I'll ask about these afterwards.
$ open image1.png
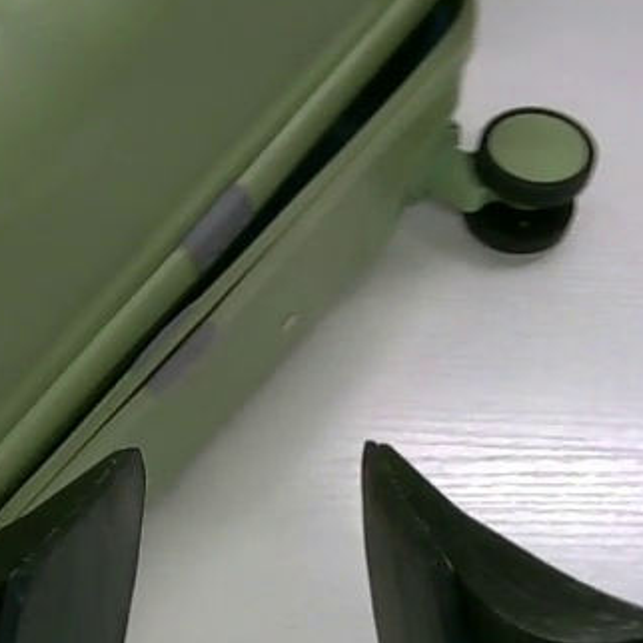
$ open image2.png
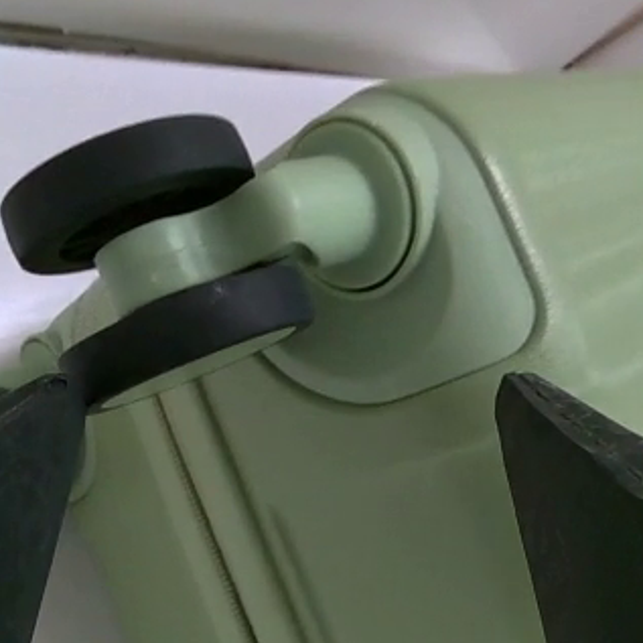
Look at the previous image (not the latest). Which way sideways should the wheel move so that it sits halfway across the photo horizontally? Left
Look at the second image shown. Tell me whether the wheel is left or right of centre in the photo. Left
